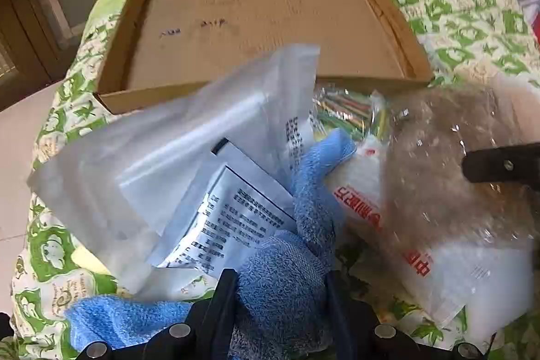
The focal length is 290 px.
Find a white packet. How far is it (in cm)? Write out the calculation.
Location: (231, 206)
Opposite edges: (197, 267), (266, 173)
Apparent size = √((266 − 197)² + (267 − 173)²) = 117 px
Physical size ≈ 5.3 cm
Depth = focal length × physical size / apparent size = 290 × 5.3 / 117 = 13.1 cm
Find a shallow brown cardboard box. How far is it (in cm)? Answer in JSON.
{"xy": [190, 24], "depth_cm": 24.5}
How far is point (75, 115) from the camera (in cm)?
20.7
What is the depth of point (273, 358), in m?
0.098
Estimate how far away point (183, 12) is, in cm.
24.9
